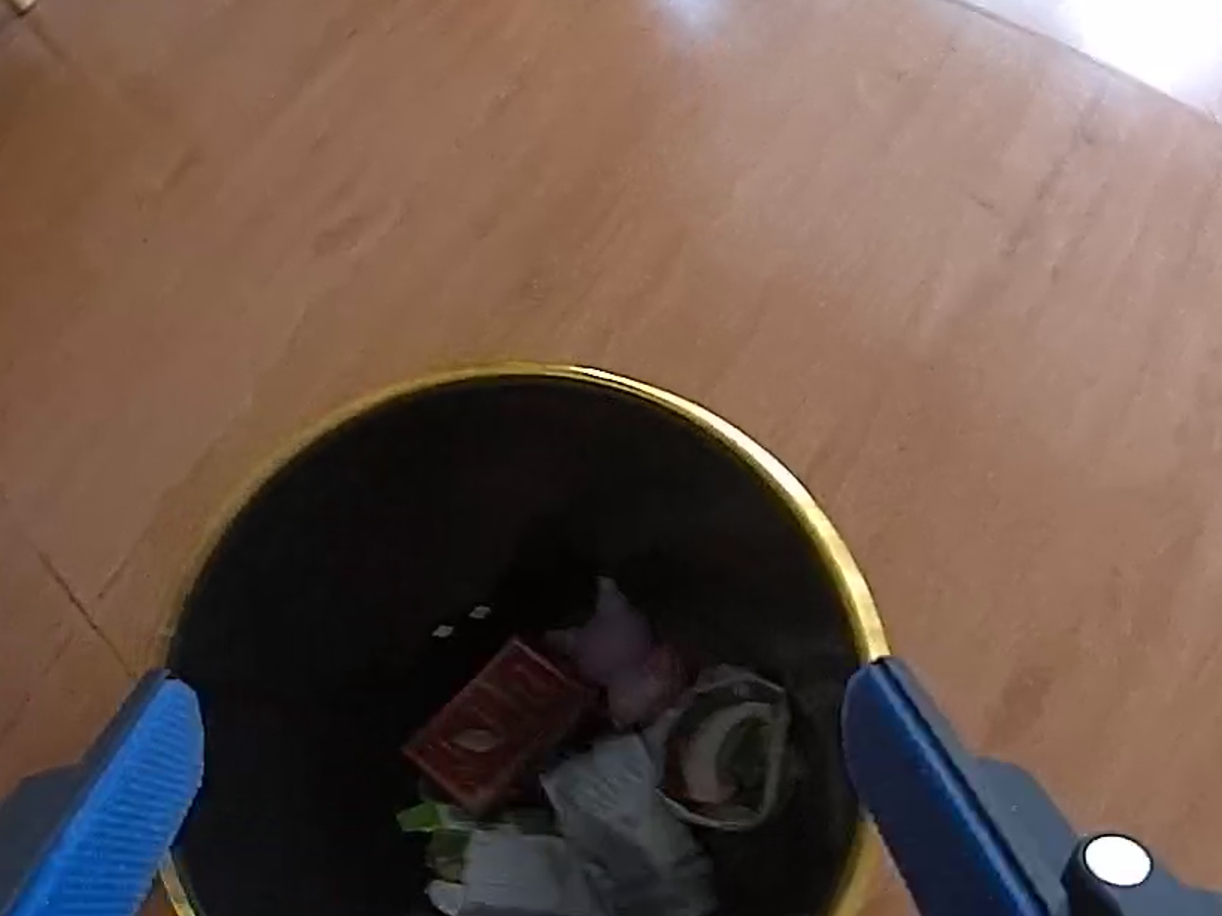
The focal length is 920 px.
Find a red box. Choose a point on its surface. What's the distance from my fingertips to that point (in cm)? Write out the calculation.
Where the fingertips would meet: at (534, 692), depth ≈ 12.9 cm
Red box: at (502, 731), depth ≈ 43.9 cm
Ahead = object depth - fingertip depth = 43.9 - 12.9 = 31.0 cm
Right of the fingertips ≈ -1.3 cm
Down from the fingertips ≈ 10.8 cm
Straight-line distance = √(ahead² + right² + down²) = √(31.0² + (-1.3)² + 10.8²) = 32.9 cm
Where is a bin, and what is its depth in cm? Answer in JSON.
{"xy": [285, 507], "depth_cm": 32.3}
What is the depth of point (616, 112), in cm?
66.6
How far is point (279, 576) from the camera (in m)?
0.340
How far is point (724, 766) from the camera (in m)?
0.415
